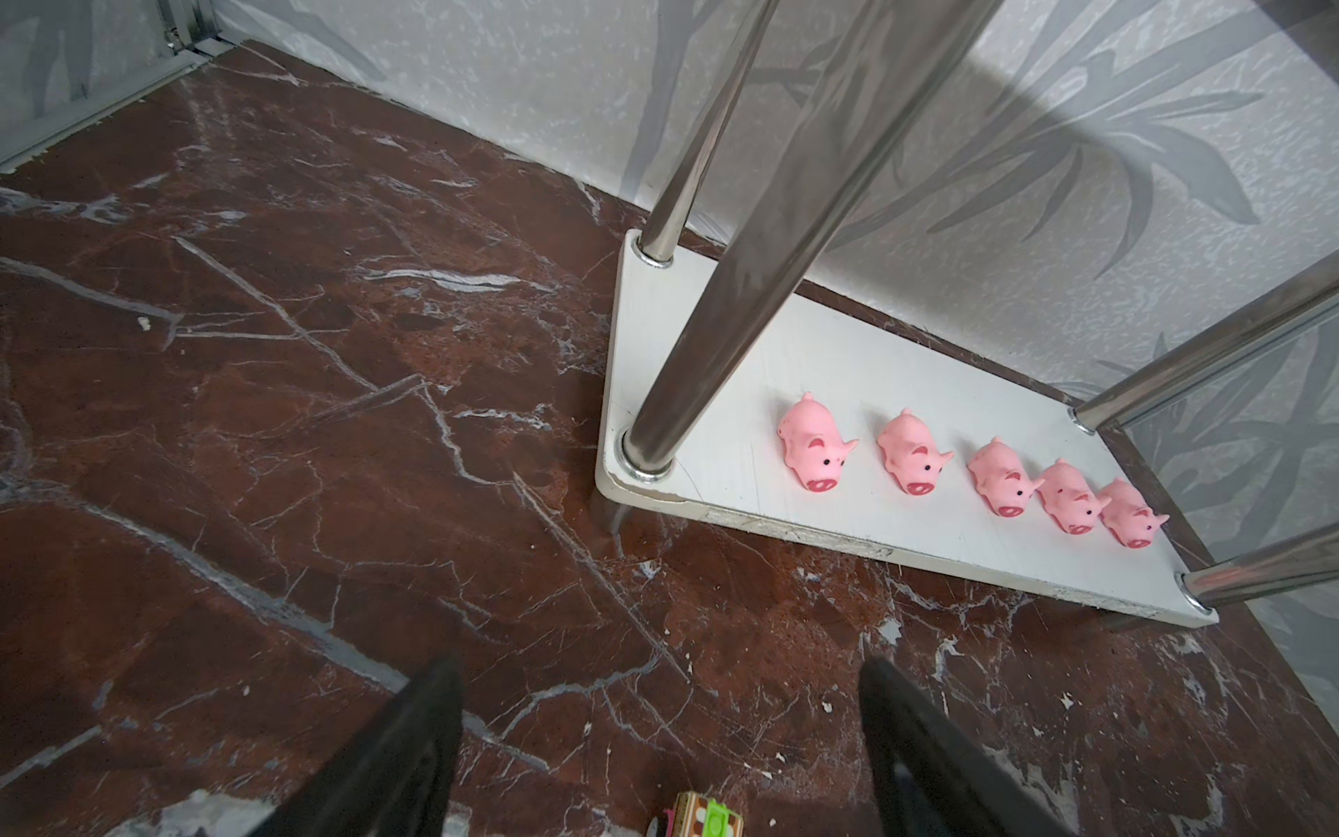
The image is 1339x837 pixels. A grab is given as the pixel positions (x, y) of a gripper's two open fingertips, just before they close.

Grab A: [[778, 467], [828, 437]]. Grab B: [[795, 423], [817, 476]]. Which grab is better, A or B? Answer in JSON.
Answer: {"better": "A", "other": "too_narrow"}

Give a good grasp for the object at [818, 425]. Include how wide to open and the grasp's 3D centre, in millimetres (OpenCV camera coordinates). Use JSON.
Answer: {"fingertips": [[782, 389], [833, 521]], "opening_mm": 82, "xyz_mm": [79, 18, 267]}

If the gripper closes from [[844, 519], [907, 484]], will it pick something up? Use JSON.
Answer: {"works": false, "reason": "finger_hits_object"}

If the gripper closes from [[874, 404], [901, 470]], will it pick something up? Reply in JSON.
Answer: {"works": false, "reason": "finger_hits_object"}

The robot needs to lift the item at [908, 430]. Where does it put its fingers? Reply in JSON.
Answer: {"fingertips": [[858, 402], [952, 521]]}

